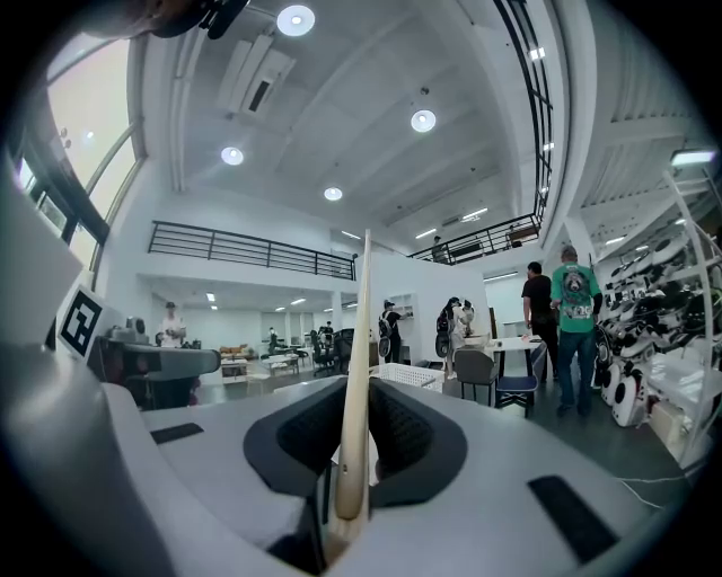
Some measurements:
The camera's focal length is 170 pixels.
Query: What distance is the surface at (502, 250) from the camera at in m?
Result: 3.82
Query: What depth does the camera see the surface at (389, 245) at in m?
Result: 7.00
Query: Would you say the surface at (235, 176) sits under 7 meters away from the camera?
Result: Yes.
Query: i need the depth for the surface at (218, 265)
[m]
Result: 2.94
